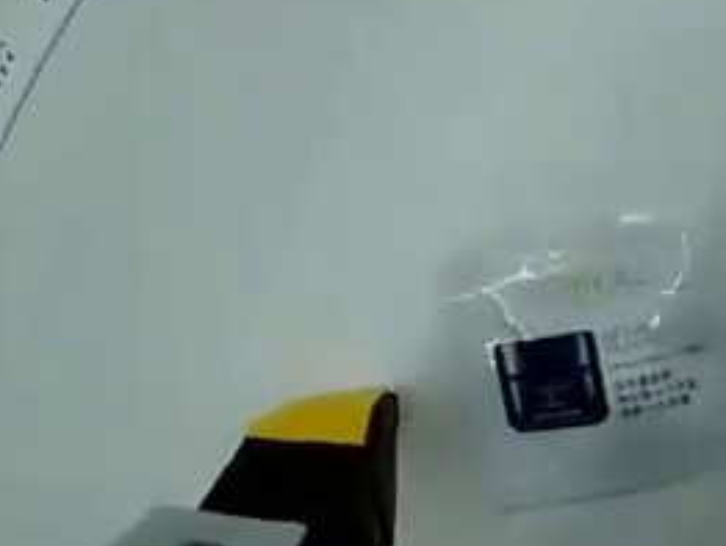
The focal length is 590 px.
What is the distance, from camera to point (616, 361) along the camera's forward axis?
0.406 ft

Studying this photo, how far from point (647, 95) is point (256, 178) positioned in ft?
0.350

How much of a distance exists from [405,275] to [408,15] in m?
0.071

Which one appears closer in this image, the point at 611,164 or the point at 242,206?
the point at 611,164

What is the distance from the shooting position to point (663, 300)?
0.398 ft

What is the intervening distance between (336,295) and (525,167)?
5.7cm

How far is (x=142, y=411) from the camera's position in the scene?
0.169 metres

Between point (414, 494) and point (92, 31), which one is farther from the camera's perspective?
point (92, 31)

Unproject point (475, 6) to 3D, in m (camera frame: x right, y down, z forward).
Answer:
(0.028, -0.071, 0.144)

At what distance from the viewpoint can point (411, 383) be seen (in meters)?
0.141

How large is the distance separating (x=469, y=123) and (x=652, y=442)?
89mm

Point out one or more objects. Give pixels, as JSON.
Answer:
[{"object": "clear sachet", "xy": [586, 361]}]

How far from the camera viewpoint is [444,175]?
0.142m

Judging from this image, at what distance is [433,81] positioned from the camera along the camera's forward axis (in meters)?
0.146

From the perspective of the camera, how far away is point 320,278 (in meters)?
0.151

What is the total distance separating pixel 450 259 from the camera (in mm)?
140

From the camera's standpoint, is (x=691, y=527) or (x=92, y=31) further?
(x=92, y=31)

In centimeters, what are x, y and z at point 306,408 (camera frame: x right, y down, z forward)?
(-1.2, 2.6, 11.2)
